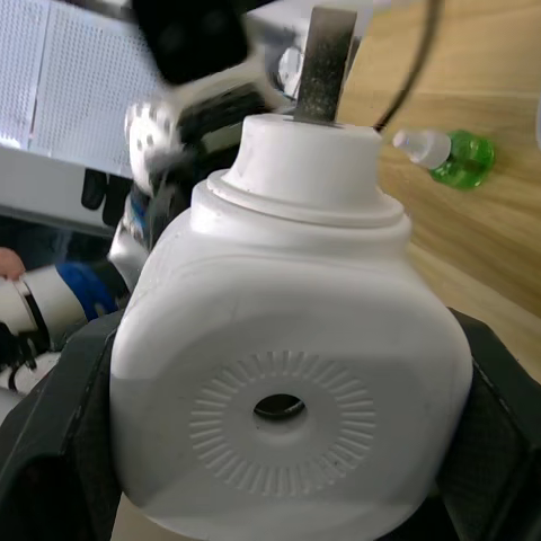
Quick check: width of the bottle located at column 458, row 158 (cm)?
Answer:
3.9 cm, roughly.
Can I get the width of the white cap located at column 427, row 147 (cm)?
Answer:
Maybe 2.7 cm.
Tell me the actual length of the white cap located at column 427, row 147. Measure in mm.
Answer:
40 mm end to end.
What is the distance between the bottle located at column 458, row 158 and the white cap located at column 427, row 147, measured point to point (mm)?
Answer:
They're about 34 mm apart.
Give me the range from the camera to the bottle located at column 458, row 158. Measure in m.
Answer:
0.350 m.
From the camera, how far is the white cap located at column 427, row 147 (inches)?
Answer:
Estimated at 13.3 in.
